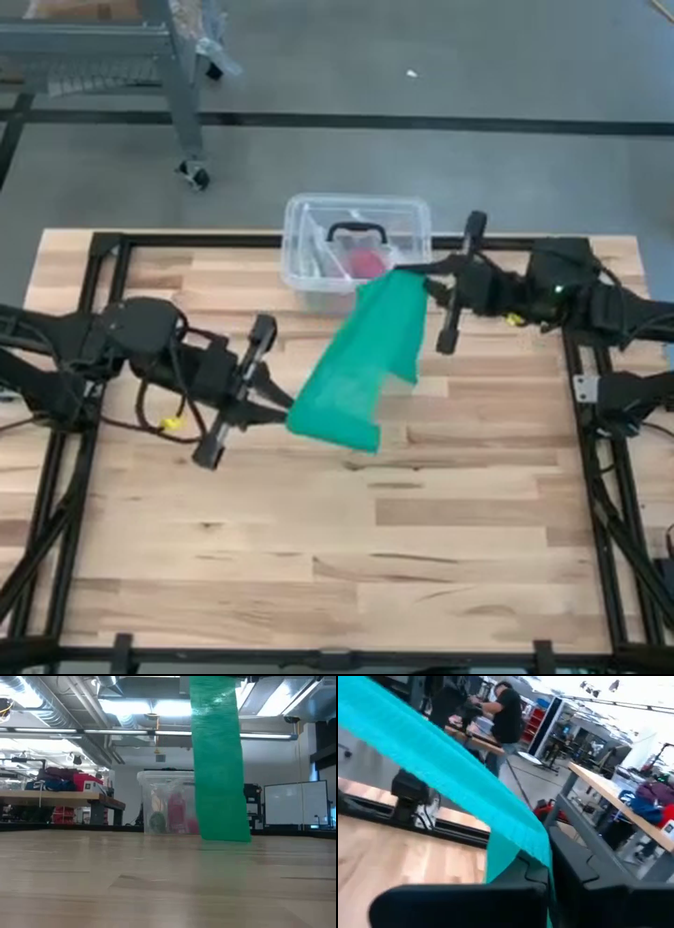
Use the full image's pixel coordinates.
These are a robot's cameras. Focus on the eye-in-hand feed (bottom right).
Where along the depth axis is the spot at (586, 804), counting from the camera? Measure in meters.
Around 1.906 m
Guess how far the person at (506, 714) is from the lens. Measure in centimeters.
Around 242.5 cm
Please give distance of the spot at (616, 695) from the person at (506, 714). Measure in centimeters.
Around 323.5 cm
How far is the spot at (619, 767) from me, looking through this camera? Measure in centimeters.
Around 169.1 cm
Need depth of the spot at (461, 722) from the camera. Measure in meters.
Around 2.299 m
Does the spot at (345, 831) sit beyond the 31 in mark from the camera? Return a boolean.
False
